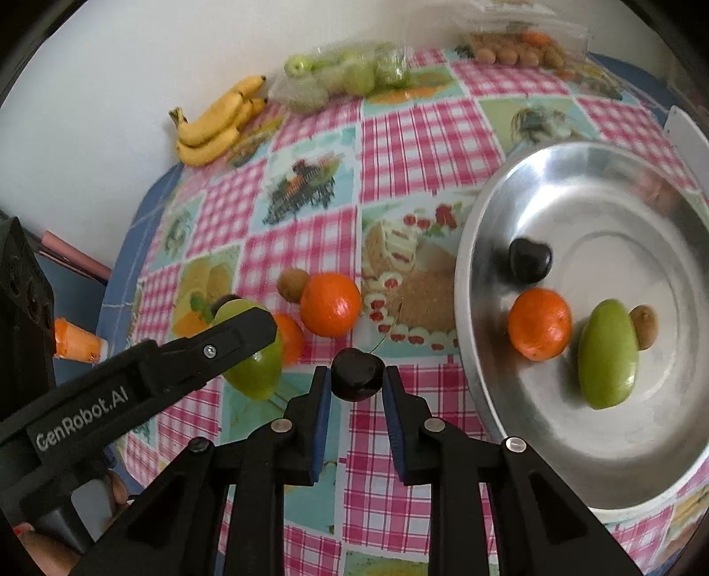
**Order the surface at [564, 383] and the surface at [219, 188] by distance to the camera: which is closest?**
The surface at [564, 383].

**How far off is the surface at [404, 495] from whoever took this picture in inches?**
5.1 inches.

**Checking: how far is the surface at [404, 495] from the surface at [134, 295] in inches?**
19.5 inches.

